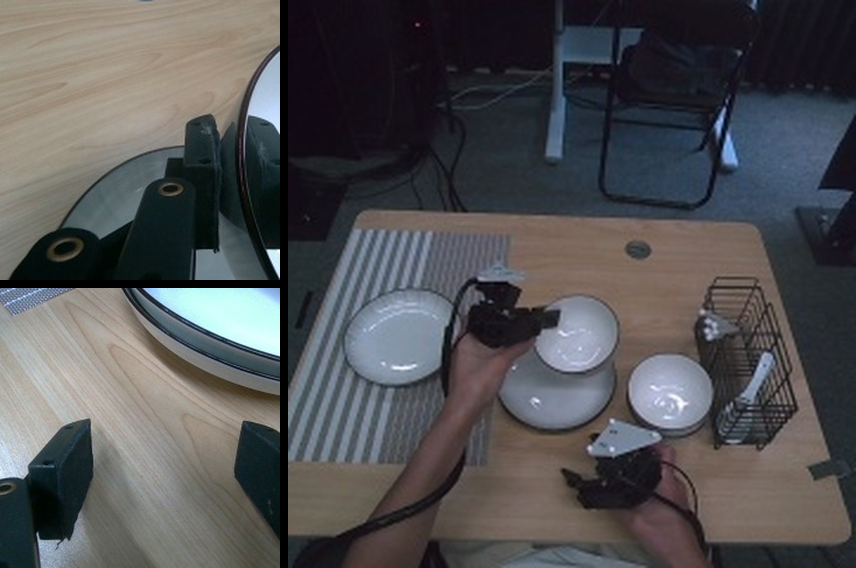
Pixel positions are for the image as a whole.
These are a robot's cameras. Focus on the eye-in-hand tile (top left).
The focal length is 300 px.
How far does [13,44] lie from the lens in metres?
0.273

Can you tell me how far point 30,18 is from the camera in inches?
11.57

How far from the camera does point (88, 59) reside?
28.0 cm

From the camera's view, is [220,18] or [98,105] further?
[220,18]

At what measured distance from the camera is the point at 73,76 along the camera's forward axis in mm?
266

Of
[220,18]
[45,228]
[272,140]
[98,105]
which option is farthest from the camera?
[220,18]

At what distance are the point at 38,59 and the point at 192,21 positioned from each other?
175 millimetres

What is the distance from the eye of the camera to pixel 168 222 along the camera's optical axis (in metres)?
0.063

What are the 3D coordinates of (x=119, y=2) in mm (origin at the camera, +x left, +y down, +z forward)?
(21, -150, 335)

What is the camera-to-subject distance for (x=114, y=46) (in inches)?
11.64

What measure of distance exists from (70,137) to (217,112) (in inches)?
5.09

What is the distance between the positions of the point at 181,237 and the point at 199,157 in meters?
0.031

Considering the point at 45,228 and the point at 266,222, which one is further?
the point at 45,228

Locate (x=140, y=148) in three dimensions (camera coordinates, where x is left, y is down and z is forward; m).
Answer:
(-0.001, 0.007, 0.239)

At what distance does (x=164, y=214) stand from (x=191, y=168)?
0.065 feet

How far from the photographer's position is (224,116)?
10.75 inches

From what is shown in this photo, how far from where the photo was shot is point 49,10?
0.306 m
